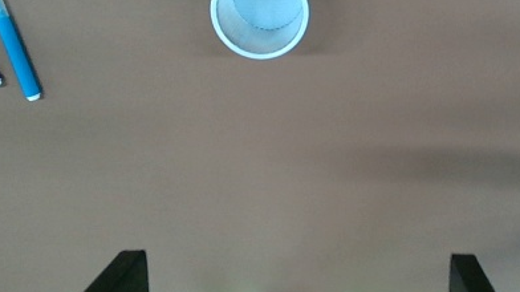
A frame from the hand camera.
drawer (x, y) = Drawer not visible
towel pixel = Not in the image
